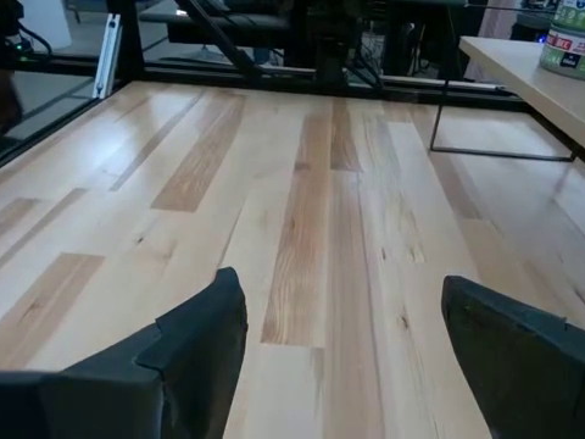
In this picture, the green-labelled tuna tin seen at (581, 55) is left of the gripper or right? right
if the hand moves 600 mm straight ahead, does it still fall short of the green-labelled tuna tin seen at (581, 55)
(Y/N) N
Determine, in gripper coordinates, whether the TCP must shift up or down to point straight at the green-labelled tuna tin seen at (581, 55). up
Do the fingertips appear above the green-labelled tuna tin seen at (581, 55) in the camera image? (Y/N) N
